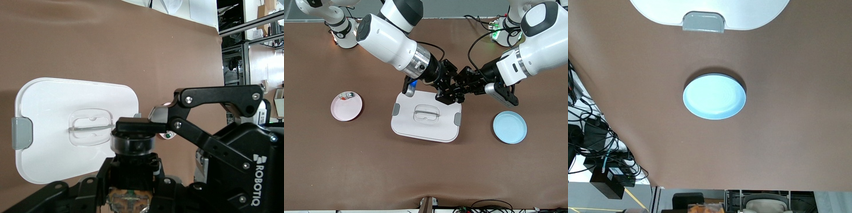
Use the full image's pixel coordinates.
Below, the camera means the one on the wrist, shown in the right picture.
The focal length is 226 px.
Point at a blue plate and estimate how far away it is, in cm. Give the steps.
Position in the image: (714, 96)
Edges: (683, 96), (746, 96)
Size in pixels = 746 - 683 = 63 px
True size ≈ 18.9 cm
Distance = focal length · true size / size in pixels = 226 · 18.9 / 63 = 67.8 cm
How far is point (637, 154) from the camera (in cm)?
104.9
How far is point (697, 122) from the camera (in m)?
0.812
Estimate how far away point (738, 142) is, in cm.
89.6
